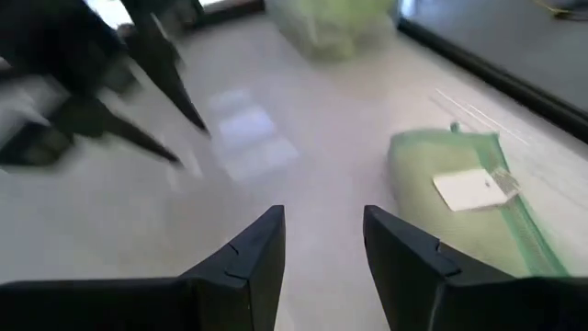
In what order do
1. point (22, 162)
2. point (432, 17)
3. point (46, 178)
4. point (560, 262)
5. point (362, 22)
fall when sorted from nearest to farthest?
1. point (22, 162)
2. point (560, 262)
3. point (46, 178)
4. point (362, 22)
5. point (432, 17)

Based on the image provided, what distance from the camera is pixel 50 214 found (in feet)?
1.007

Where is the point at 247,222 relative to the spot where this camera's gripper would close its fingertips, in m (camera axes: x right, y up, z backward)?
(-0.059, -0.034, -0.172)

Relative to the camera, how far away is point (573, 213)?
0.849ft

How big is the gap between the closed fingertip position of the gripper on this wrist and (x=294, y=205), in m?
0.182

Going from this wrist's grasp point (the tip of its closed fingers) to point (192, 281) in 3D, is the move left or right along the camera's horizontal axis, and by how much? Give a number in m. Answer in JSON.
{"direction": "left", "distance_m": 0.024}

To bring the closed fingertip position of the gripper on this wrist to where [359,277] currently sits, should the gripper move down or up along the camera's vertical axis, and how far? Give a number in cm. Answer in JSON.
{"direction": "down", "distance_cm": 7.0}

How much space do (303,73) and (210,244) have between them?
288 millimetres

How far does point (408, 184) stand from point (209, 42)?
1.501ft

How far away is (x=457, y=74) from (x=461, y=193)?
0.245 m

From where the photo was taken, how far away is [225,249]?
2.78 inches

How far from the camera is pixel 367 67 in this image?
44.3 centimetres

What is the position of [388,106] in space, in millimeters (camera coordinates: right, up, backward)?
(112, 77, -378)

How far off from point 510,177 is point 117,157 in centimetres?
41.6

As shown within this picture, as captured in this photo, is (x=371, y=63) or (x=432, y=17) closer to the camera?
(x=371, y=63)

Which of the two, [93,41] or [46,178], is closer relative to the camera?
[93,41]

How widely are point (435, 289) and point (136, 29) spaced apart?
241 mm

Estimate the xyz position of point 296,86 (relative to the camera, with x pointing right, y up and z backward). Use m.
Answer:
(-0.005, 0.113, -0.424)

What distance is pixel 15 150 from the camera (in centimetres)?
18.8

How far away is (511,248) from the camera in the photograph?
0.692 ft

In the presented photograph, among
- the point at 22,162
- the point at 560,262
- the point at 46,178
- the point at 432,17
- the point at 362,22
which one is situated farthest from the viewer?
the point at 432,17

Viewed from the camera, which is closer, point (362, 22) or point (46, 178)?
point (46, 178)

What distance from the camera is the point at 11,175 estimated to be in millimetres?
352

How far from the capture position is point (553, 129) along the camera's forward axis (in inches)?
12.92

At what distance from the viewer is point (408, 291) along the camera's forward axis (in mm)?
72

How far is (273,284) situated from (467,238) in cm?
18.7

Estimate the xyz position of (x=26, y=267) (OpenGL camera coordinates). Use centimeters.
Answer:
(-24.8, -9.1, -26.8)
